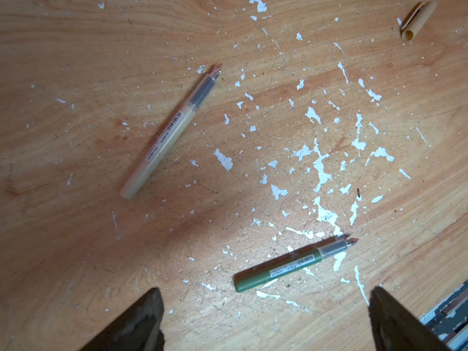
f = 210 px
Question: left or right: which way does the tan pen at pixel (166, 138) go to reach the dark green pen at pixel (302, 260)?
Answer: Right

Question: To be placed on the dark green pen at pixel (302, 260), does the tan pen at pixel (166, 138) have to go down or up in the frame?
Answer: Down

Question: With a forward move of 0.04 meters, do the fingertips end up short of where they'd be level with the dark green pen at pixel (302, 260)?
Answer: Yes

